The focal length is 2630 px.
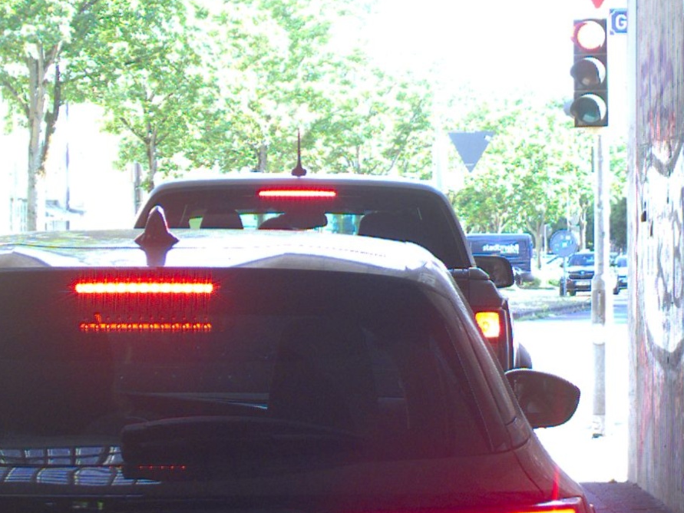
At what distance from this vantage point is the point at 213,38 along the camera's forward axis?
58127 mm

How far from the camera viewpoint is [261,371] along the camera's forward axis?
480 cm

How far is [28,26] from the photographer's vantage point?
2142 inches

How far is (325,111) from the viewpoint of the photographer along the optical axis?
78.2 metres

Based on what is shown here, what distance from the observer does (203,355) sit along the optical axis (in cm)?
481

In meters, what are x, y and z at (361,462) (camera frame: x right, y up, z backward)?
(0.03, -0.35, -4.47)

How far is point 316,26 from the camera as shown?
77.7 metres

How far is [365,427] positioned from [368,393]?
0.22 ft

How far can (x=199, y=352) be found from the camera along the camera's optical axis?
15.7ft

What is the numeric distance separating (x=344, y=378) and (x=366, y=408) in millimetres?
85

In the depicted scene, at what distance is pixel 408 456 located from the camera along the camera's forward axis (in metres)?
4.49

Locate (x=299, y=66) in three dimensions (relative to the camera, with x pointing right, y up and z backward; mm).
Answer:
(-1124, 4987, -69567)

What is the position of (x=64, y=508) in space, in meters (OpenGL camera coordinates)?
(-0.46, -0.42, -4.38)

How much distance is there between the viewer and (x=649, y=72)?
1566cm
